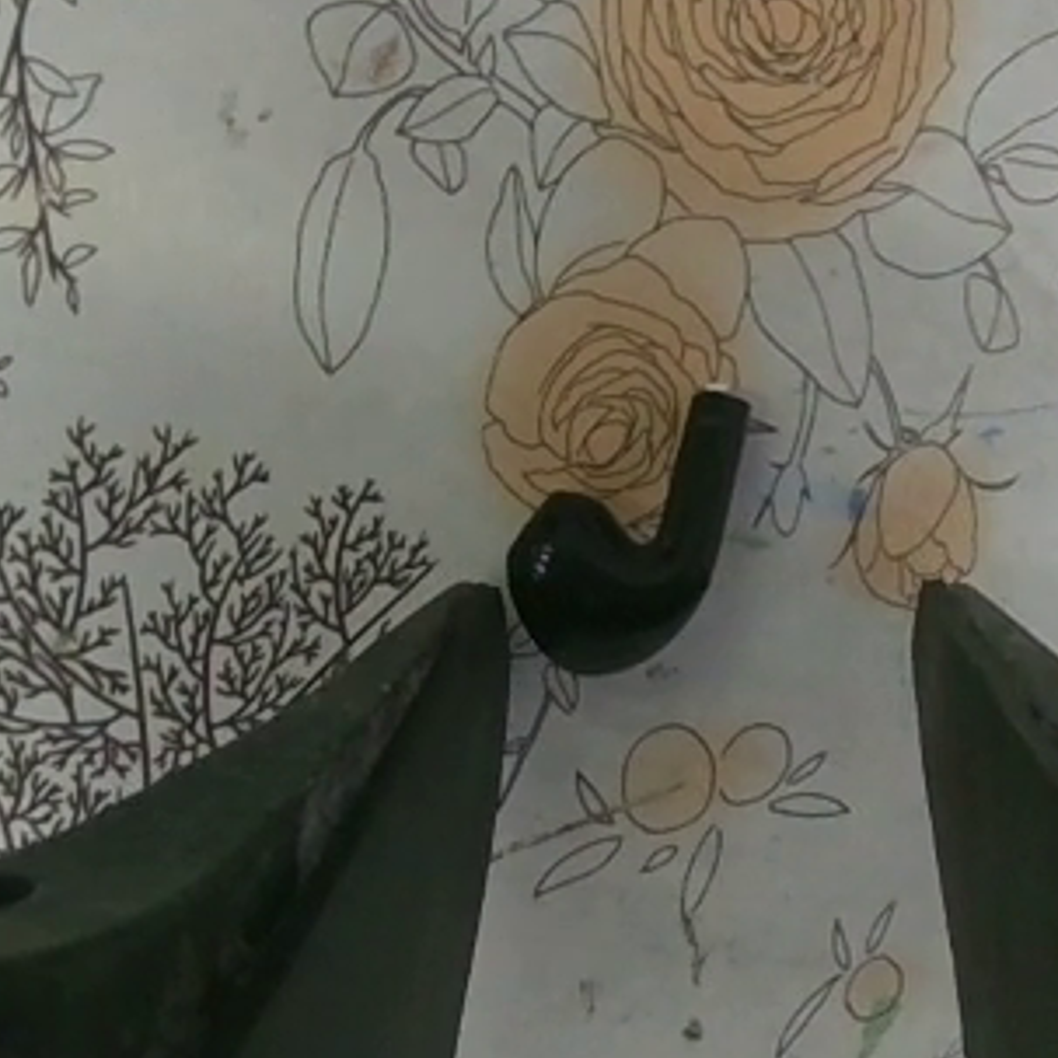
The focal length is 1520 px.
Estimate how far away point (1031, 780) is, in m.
0.094
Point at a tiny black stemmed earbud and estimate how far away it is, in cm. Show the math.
Position in the image: (602, 588)
Endpoints: (528, 627), (734, 483)
Size in the image = √((734 - 528)² + (627 - 483)²) = 251 px
True size ≈ 2.5 cm
Distance = focal length × true size / size in the image = 1520 × 2.5 / 251 = 15.1 cm
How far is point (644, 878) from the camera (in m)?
0.166
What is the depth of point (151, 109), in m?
0.130
